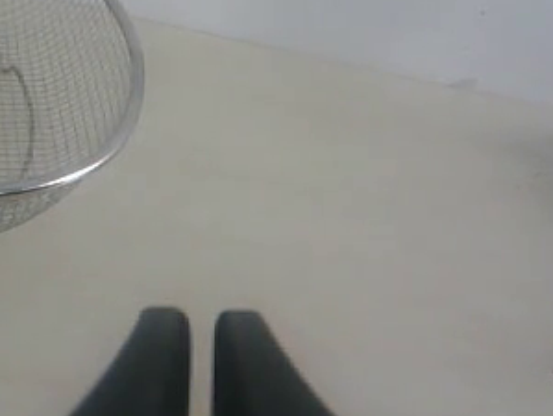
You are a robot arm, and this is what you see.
Input: Is the spot at pixel (130, 213) more remote from the camera than the spot at pixel (15, 0)?
(A) No
(B) Yes
Output: (A)
Input: Who is nearer to the camera, the spot at pixel (430, 100) or the spot at pixel (56, 102)?
(A) the spot at pixel (430, 100)
(B) the spot at pixel (56, 102)
Output: (B)
Input: From the camera, how far is the spot at pixel (359, 265)?
(A) 506 millimeters
(B) 237 millimeters
(C) 1080 millimeters
(D) 2302 millimeters
Output: (A)
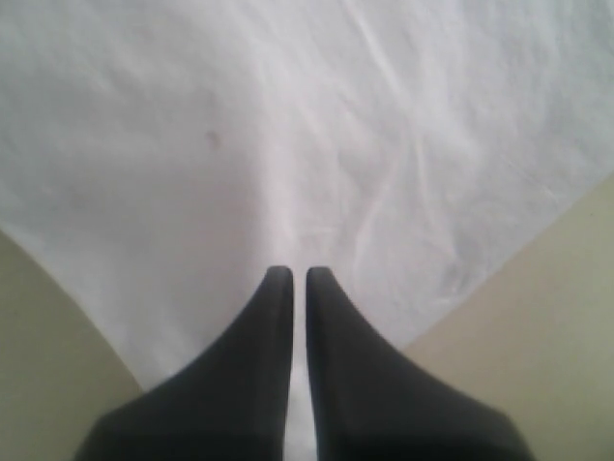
Input: Is the shirt at (287, 124) more remote from the camera than the tabletop at (558, 318)?
(A) Yes
(B) No
Output: (B)
Input: Who is nearer to the camera, the spot at pixel (372, 376) or the spot at pixel (401, 345)?
(A) the spot at pixel (372, 376)
(B) the spot at pixel (401, 345)
Output: (A)
Input: From the camera, how far is the spot at pixel (87, 272)?
(A) 151 millimeters
(B) 212 millimeters
(C) 107 millimeters
Output: (A)
